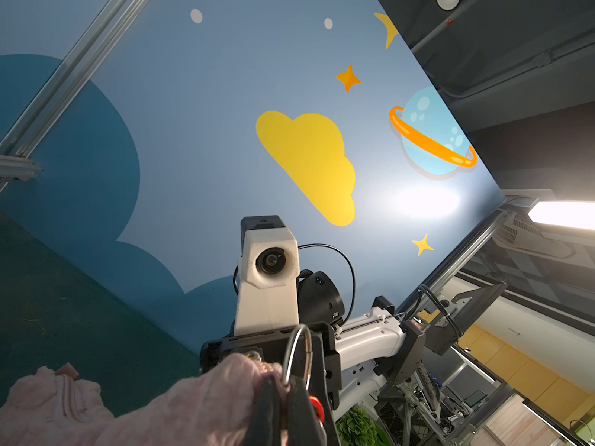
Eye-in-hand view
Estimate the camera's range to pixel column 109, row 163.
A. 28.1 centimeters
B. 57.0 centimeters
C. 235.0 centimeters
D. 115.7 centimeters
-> B
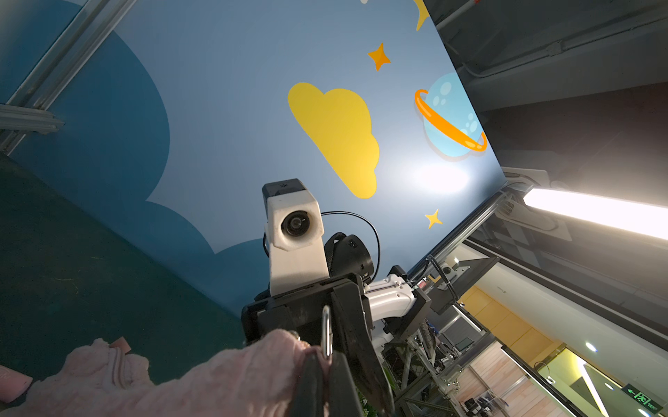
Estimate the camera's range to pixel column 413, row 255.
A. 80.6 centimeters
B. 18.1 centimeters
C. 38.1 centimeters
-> A
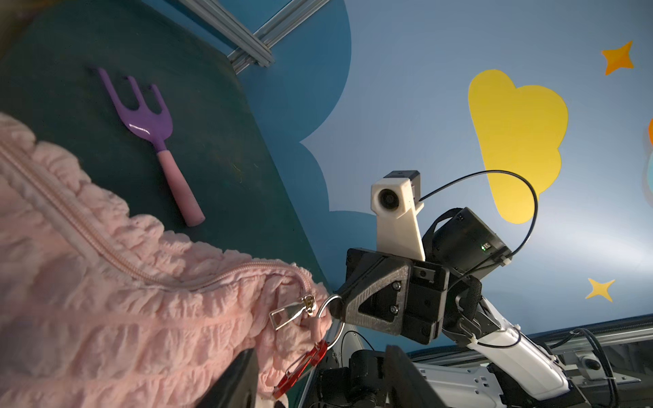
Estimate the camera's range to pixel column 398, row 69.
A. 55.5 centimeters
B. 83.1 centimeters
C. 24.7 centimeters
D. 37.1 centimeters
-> A
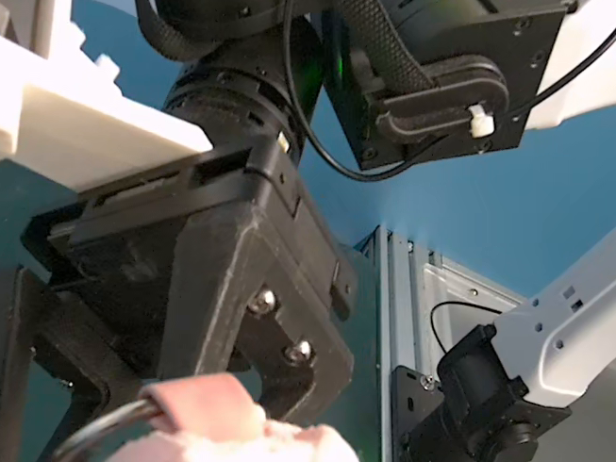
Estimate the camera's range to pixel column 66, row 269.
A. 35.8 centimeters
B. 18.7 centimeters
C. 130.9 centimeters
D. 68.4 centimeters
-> B
